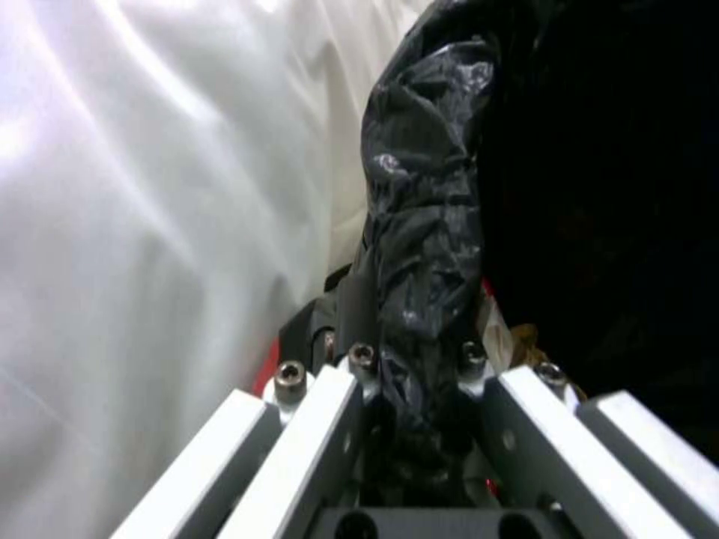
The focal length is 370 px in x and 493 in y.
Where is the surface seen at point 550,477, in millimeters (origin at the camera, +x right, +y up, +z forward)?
(37, -30, 70)

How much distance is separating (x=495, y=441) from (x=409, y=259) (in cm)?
4.1

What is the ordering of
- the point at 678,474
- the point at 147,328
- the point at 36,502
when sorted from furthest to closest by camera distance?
1. the point at 147,328
2. the point at 36,502
3. the point at 678,474

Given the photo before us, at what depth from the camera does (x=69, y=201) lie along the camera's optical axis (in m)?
0.096

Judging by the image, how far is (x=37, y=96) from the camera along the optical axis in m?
0.090

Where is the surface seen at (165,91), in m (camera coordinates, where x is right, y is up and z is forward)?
(-0.066, 0.045, 0.124)

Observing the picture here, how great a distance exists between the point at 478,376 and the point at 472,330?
11 mm

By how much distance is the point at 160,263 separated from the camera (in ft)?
0.388

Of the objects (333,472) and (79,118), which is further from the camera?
(79,118)

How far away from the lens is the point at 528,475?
0.078 m

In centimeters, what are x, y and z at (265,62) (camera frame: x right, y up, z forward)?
(-4.2, 6.9, 16.5)

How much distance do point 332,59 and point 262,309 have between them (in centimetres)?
12.8

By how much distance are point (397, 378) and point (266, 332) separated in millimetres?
82

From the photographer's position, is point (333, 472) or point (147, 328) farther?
point (147, 328)

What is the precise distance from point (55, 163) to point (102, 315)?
32 mm

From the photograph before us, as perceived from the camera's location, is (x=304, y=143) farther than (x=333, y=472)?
Yes

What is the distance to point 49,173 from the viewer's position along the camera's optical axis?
0.302ft

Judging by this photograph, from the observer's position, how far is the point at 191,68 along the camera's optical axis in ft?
0.438

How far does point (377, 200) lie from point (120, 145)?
0.078m

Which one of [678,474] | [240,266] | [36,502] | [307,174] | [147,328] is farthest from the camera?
[307,174]

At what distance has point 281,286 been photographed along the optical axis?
0.168 metres

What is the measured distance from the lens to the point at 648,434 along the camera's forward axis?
2.76 inches

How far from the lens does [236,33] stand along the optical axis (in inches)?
5.91
